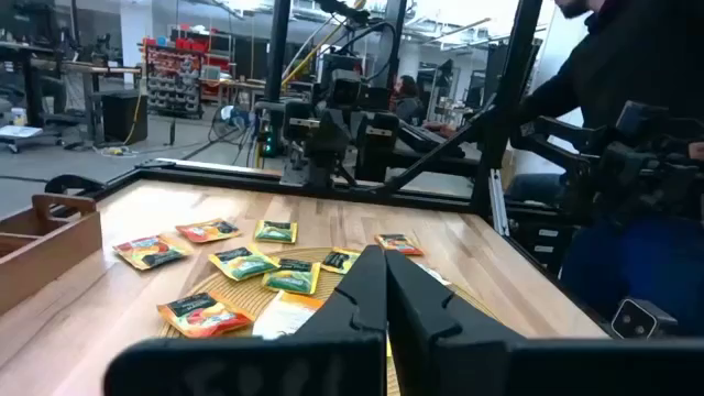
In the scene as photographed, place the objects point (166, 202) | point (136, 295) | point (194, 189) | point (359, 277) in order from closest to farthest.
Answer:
point (359, 277) → point (136, 295) → point (166, 202) → point (194, 189)

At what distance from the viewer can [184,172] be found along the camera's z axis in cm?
80.1

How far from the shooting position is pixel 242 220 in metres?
0.616

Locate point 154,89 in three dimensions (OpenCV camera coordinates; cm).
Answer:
(-231.7, -129.4, 408.3)

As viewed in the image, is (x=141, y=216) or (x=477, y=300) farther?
(x=141, y=216)

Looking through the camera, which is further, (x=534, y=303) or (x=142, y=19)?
(x=142, y=19)

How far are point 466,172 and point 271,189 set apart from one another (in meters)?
0.450

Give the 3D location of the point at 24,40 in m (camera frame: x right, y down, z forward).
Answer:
(-3.170, -1.550, 3.392)

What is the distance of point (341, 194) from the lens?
31.52 inches

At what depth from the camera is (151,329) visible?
1.102 feet

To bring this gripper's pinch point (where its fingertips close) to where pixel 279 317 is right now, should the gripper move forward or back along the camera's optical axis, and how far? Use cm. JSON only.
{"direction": "forward", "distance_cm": 25.0}

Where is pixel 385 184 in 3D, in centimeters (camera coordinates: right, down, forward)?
(7.1, -4.0, 82.8)

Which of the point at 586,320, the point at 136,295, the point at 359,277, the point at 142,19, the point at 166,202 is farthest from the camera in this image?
the point at 142,19

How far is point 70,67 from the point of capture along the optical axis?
3.484 meters

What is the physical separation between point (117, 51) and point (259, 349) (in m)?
5.175

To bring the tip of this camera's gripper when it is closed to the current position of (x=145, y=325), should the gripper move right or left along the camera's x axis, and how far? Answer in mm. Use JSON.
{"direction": "left", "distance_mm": 212}

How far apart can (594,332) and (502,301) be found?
0.107 meters

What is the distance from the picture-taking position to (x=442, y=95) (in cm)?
396.8

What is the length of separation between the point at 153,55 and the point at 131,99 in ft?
2.212

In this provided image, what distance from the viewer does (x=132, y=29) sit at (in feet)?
12.982

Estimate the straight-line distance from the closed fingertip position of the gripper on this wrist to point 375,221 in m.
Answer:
0.582

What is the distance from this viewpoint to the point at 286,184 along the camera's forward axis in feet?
2.627

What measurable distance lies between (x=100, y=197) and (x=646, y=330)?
88.3 centimetres

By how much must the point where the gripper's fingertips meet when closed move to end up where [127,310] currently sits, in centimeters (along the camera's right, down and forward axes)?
(-24.0, 9.1, 24.7)

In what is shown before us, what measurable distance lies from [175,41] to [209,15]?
48.2 cm

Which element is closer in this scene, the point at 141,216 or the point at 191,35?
the point at 141,216

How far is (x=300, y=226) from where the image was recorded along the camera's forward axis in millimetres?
623
